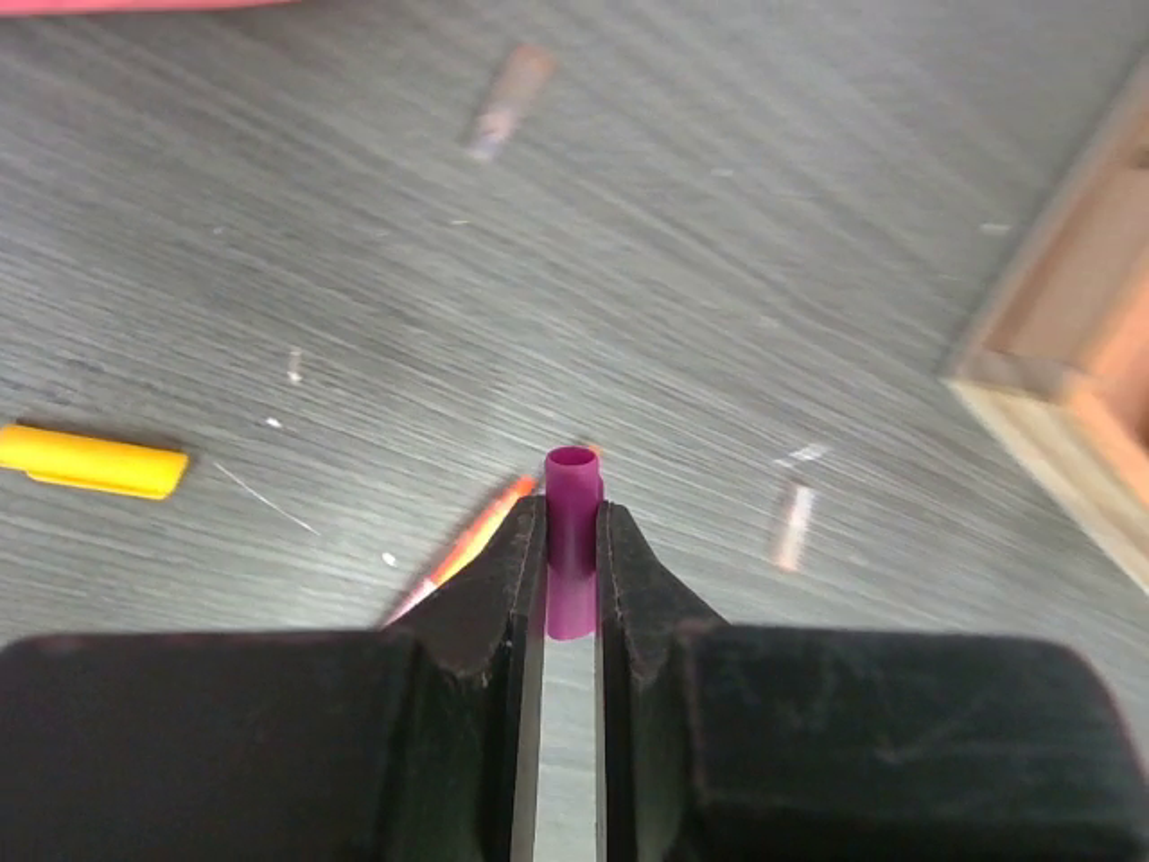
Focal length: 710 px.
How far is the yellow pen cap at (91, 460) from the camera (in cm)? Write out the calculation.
Real size ≈ 1.4 cm
Endpoints: (86, 489), (95, 438)
Apparent size = √((95 − 86)² + (489 − 438)²) = 52 px
Depth = focal length × real size / apparent size = 710 × 1.4 / 52 = 19.1 cm
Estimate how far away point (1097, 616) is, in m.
0.375
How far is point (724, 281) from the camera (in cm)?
24.4
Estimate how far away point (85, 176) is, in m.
0.172
